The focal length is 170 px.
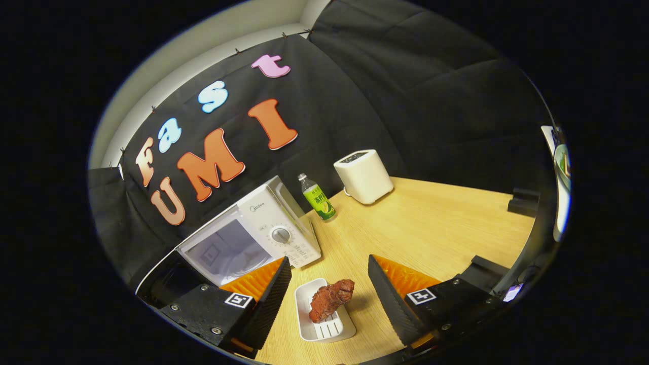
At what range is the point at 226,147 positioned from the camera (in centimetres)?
69.7

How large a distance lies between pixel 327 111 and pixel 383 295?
87.3 cm

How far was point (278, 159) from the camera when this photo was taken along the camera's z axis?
0.766 metres

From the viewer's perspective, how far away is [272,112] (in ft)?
2.370

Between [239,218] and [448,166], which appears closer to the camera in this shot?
[239,218]

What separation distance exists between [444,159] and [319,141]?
64.0 centimetres

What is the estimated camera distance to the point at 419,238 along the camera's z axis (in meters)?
0.275

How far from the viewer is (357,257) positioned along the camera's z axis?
32.8 cm

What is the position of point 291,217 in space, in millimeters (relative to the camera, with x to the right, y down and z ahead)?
(-78, 81, 354)

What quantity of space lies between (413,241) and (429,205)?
0.125m

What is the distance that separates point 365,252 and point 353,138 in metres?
0.671

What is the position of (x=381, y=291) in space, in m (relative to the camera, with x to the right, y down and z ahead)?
(0.042, 0.091, 0.095)

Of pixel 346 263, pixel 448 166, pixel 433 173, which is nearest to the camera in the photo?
pixel 346 263

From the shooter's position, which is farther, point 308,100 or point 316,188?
point 308,100

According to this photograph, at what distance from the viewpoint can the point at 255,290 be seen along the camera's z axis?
0.081 m

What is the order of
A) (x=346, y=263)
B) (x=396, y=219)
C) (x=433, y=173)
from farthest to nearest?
(x=433, y=173) → (x=396, y=219) → (x=346, y=263)

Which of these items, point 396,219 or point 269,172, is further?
point 269,172

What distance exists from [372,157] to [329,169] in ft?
1.244

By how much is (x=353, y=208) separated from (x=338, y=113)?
571mm

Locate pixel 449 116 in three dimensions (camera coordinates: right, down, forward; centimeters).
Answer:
(51.8, -33.1, 47.5)

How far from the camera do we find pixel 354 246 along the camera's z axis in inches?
14.66

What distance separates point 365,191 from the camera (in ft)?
1.606

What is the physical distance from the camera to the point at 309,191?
0.543m
